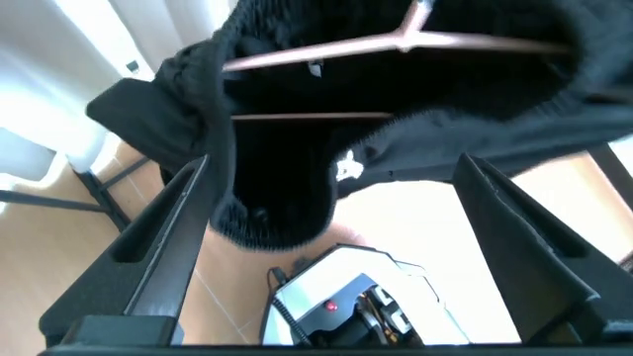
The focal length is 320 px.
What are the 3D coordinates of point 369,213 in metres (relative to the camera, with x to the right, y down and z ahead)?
(0.219, 0.137, 1.270)

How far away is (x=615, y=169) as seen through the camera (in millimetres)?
1374

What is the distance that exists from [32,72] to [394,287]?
1035mm

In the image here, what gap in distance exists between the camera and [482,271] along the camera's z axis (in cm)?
129.6

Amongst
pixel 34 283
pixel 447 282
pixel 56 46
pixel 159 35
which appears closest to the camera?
pixel 56 46

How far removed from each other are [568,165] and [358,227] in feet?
3.233

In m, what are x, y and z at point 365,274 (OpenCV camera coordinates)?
(0.153, 0.284, 0.953)

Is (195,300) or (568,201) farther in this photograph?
(568,201)

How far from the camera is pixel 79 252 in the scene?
1057mm

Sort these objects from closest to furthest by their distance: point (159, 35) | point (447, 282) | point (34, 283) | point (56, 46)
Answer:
point (56, 46) → point (159, 35) → point (34, 283) → point (447, 282)

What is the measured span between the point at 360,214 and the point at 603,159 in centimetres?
110.7

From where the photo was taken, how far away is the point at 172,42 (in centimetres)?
88.8

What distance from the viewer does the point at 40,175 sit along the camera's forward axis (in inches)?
39.03

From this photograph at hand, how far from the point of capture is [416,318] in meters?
0.953

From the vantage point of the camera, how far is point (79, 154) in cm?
97.0

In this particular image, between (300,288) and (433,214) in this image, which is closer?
(300,288)

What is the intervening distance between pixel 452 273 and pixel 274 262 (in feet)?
2.329

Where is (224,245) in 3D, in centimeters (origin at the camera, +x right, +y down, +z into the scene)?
(-31.8, 23.9, 114.4)

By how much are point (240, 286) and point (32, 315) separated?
64.5 cm

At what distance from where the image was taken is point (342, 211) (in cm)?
125.4

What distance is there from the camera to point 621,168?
135.2 cm

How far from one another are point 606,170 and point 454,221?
0.744 meters

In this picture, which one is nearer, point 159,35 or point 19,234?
point 159,35
